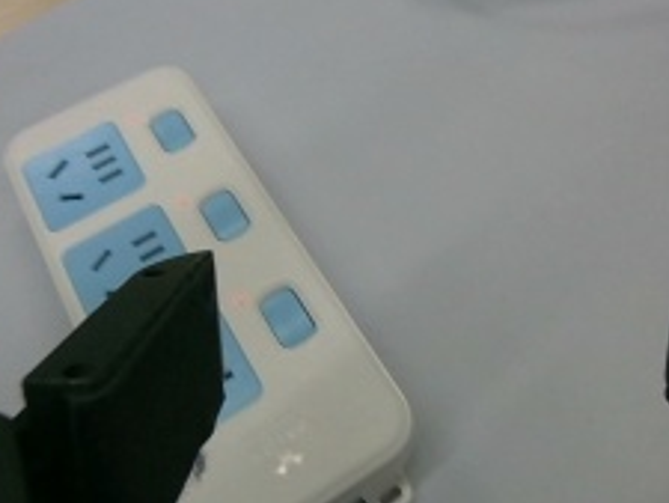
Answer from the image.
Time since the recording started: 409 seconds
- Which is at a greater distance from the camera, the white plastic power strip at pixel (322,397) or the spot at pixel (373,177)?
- Depth comparison of the white plastic power strip at pixel (322,397) and the spot at pixel (373,177): the farther is the spot at pixel (373,177).
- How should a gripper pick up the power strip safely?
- Grip it by the sides of its casing, keeping clear of the socket slots and switches.
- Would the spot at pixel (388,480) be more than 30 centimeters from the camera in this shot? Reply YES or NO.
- NO
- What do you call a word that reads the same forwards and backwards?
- A palindrome
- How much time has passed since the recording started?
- 409 seconds
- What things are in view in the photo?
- A white power strip with blue sockets and switches lies on a plain grey surface, with a black gripper part in front of it.
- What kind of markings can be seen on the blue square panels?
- Dark slots for plug pins
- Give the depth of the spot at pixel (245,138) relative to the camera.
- The camera sees the spot at pixel (245,138) at a depth of 26.5 centimeters.
